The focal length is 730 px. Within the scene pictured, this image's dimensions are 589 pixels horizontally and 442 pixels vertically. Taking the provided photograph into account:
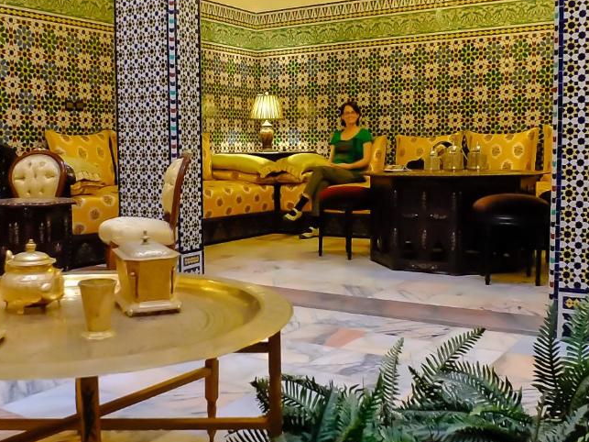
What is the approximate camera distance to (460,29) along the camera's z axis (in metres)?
9.12

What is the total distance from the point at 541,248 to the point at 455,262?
2.40 feet

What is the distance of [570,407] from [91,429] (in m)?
1.37

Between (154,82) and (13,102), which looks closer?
(154,82)

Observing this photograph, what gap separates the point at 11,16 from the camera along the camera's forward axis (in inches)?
272

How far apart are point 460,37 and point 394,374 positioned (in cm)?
751

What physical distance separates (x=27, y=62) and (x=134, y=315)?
5856mm

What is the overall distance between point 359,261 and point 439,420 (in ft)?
15.7

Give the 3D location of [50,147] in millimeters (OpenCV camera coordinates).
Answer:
(-2418, -732, 7144)

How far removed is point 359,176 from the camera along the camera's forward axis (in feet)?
26.7

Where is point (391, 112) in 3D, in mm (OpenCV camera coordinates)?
(1261, -1415, 9608)

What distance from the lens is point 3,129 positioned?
22.5 feet

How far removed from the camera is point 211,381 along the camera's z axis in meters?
2.58

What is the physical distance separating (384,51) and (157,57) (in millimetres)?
4595

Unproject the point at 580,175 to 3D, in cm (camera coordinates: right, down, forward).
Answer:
(155, -25, 406)

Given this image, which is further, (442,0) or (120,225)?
(442,0)

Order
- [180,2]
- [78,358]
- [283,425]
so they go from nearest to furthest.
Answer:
[78,358] → [283,425] → [180,2]

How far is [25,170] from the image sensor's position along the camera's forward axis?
5.58m

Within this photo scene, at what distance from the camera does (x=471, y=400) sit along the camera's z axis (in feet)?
7.66

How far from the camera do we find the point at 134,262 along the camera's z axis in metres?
1.99

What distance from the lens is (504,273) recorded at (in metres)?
6.27

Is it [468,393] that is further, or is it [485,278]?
[485,278]

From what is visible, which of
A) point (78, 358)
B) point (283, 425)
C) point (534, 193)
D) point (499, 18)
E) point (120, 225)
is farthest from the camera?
point (499, 18)
